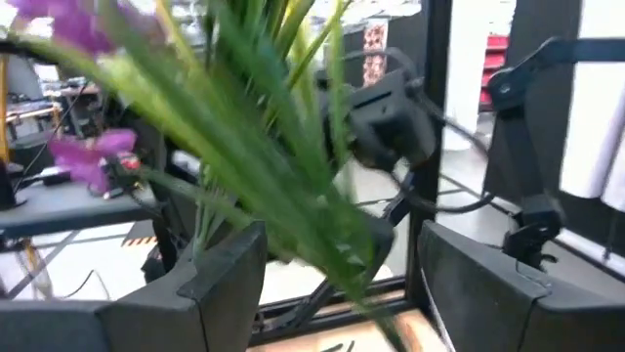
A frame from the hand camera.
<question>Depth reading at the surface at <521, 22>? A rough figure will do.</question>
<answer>2.3 meters</answer>
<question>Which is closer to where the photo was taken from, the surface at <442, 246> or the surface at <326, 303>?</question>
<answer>the surface at <442, 246></answer>
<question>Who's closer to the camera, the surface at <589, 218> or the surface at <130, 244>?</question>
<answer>the surface at <589, 218></answer>
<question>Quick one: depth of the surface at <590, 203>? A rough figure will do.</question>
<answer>2.0 meters</answer>
